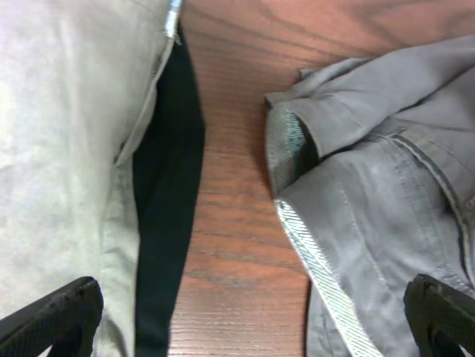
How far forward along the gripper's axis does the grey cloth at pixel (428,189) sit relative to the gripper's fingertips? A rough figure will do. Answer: 113 millimeters
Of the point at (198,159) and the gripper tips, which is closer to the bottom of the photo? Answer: The gripper tips
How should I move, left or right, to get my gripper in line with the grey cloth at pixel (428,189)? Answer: Right
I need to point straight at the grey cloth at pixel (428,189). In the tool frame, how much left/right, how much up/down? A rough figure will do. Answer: 113 millimeters to the right, then 25 millimeters down
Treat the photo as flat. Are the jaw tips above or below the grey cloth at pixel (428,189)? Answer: Below
